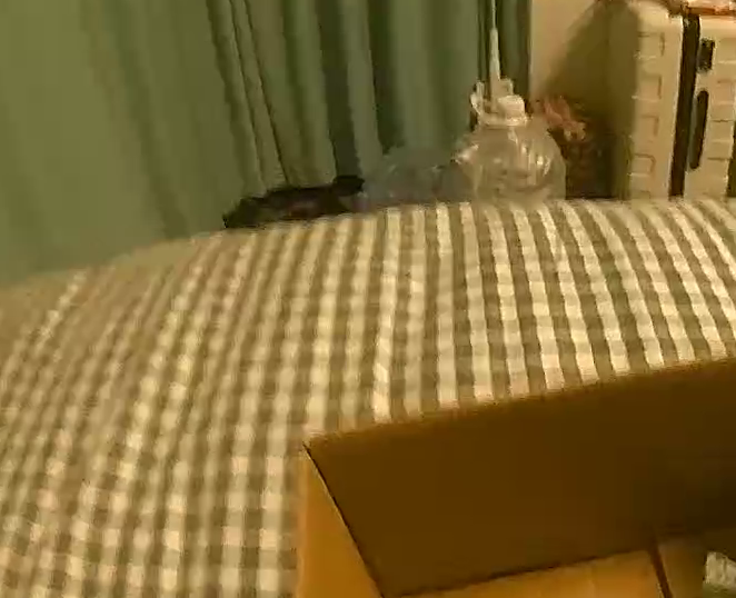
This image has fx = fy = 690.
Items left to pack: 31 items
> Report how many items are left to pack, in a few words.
31 items
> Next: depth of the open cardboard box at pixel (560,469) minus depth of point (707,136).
-1.294 m
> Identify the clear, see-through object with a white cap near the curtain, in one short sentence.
It is a large clear plastic bottle.
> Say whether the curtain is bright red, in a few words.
No, it's green.
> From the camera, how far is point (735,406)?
0.208 m
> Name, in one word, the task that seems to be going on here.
Packing
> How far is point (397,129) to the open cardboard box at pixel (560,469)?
1.983 m
